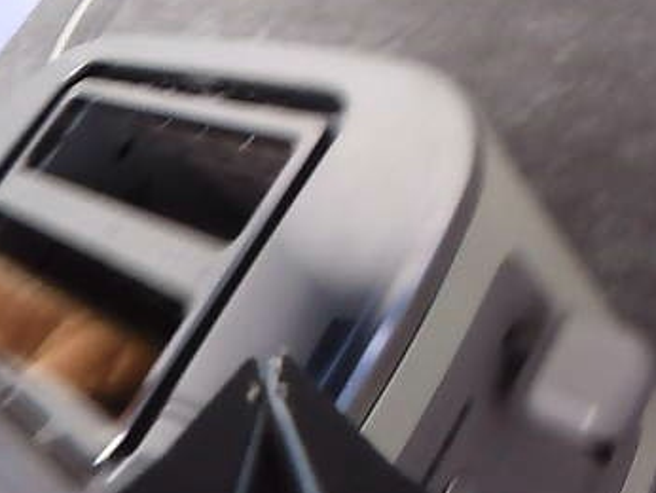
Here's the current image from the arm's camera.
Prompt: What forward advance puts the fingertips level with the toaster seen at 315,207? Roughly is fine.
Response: Looks like 10 centimeters.

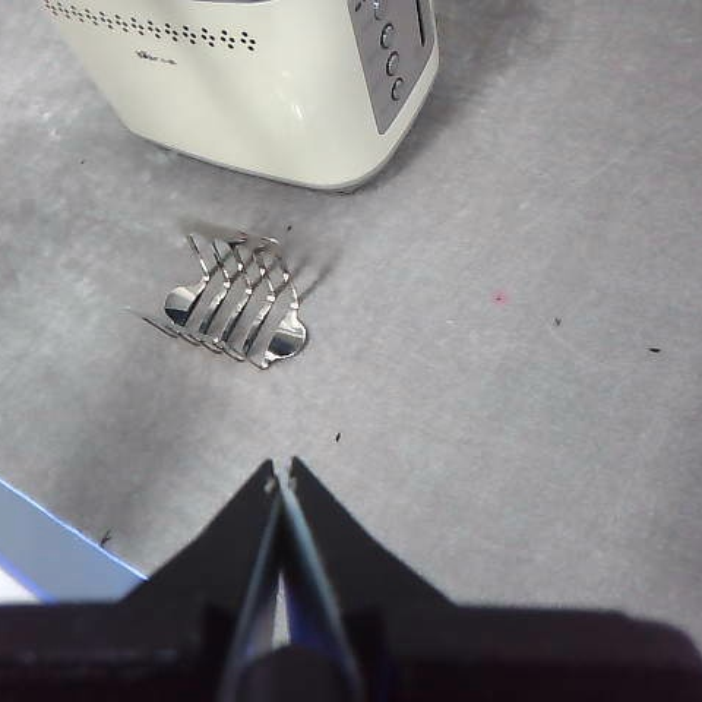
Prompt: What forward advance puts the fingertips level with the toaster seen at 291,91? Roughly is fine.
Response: Looks like 31 centimeters.

